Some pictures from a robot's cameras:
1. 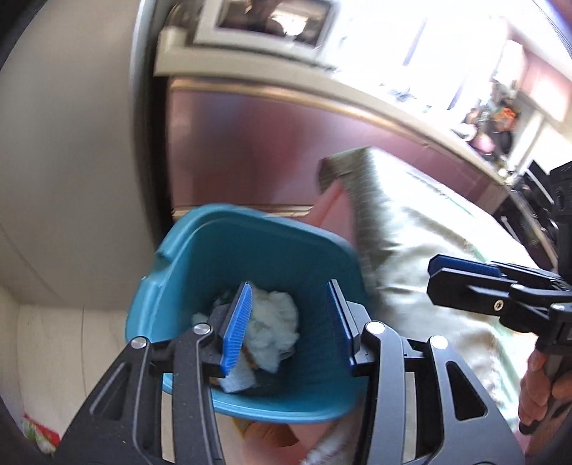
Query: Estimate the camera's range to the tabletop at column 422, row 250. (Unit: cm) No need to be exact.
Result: roughly 18 cm
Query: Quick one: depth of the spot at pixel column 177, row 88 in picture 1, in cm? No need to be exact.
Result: roughly 28 cm
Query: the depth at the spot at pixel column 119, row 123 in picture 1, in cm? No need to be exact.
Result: roughly 21 cm
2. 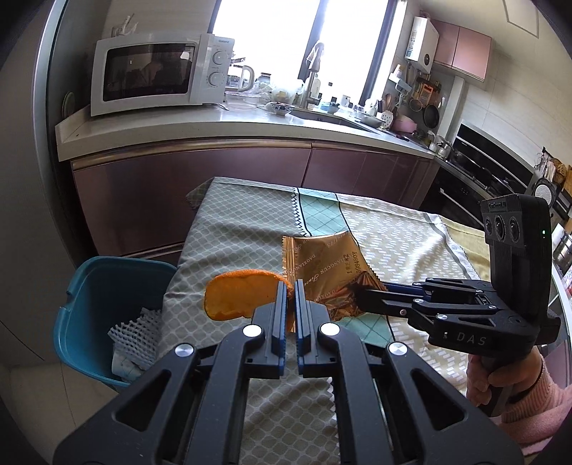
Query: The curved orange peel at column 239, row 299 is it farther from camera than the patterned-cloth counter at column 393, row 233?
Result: no
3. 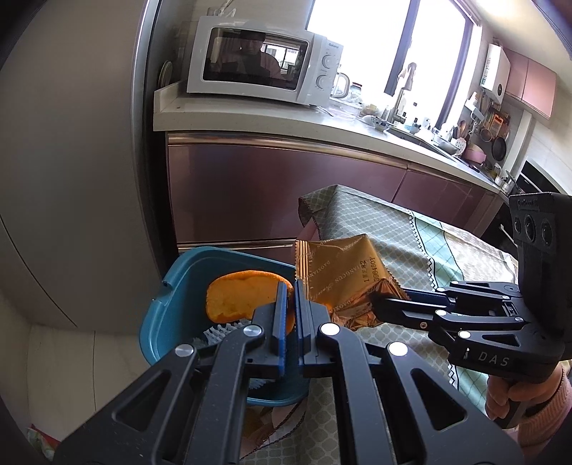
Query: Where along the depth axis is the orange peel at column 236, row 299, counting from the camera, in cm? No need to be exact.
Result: roughly 15 cm
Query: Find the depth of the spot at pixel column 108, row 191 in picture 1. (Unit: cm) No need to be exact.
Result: roughly 28 cm
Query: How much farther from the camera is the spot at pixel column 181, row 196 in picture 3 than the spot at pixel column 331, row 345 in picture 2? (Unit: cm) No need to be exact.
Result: 41 cm
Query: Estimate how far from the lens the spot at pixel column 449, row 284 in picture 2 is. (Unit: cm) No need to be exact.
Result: roughly 17 cm
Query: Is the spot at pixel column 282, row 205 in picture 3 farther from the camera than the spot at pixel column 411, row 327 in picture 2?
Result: yes
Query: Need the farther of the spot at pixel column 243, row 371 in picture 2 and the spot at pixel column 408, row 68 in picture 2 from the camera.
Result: the spot at pixel column 408, row 68 in picture 2
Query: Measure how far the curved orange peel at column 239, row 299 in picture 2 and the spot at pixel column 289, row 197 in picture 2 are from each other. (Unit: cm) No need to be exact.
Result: roughly 29 cm
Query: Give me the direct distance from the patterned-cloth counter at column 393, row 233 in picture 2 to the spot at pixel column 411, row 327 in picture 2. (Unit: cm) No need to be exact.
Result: roughly 22 cm
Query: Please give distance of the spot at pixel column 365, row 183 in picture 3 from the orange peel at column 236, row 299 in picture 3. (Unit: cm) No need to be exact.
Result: roughly 60 cm
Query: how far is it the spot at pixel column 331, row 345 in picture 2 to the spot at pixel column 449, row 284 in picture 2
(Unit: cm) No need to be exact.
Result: roughly 17 cm
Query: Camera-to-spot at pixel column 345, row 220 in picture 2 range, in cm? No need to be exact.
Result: roughly 40 cm
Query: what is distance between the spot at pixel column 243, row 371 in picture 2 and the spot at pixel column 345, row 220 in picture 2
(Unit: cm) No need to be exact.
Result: roughly 36 cm
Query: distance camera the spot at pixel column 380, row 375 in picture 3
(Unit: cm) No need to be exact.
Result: roughly 6 cm
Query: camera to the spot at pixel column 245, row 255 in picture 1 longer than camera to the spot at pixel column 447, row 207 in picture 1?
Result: no
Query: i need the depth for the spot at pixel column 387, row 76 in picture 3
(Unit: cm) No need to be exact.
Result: roughly 103 cm
